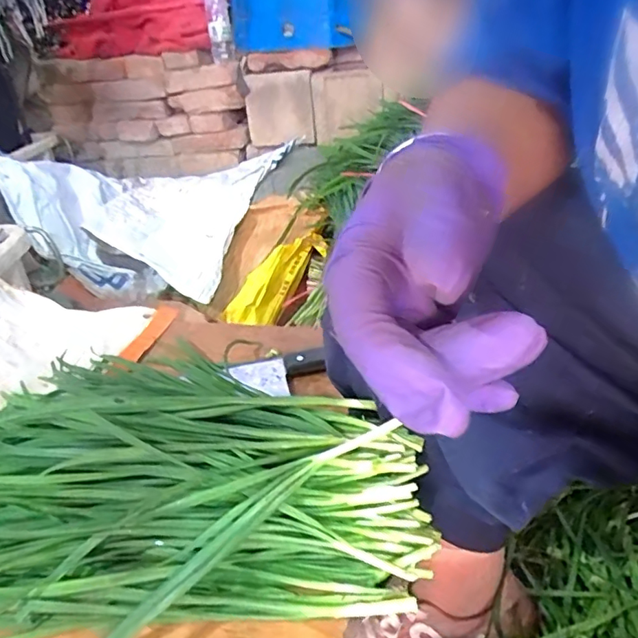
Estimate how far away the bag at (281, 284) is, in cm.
99.0
